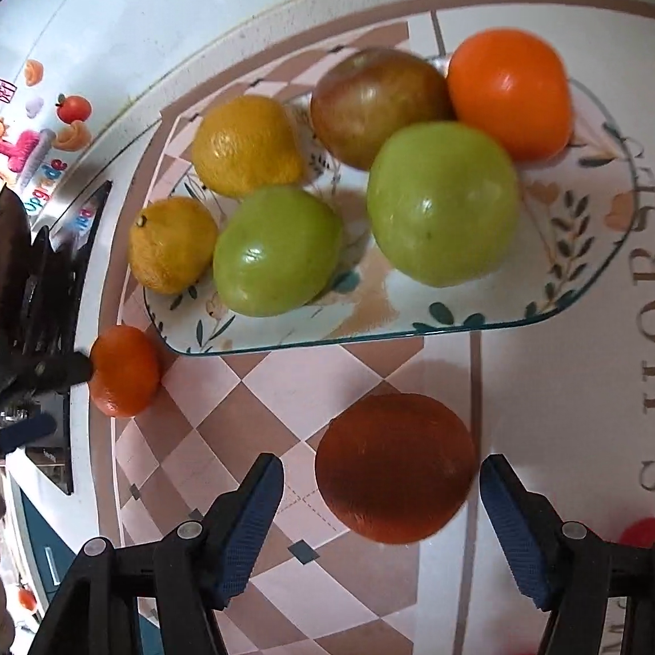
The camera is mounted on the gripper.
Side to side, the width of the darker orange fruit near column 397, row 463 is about 5 cm.
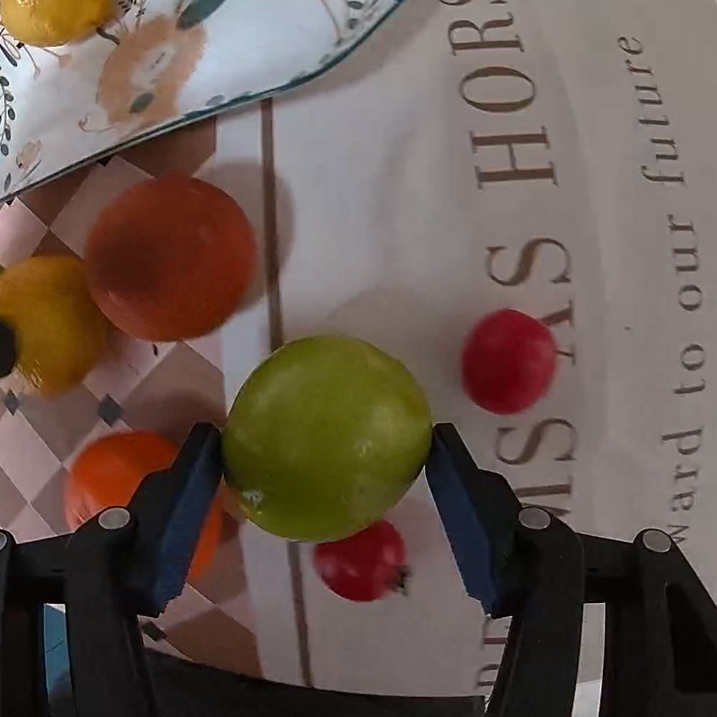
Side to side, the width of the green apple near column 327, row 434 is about 5 cm.
